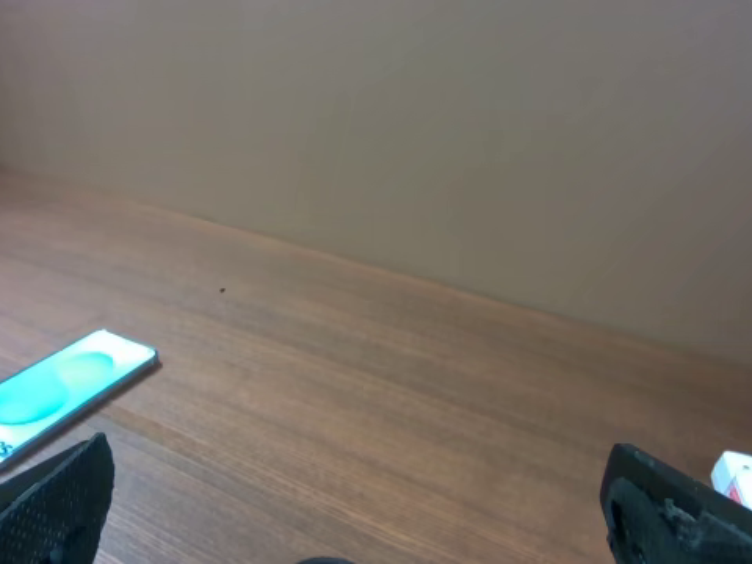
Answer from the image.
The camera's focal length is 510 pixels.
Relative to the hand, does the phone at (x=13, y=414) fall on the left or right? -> left
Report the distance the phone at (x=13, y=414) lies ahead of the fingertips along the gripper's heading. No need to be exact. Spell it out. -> twenty centimetres
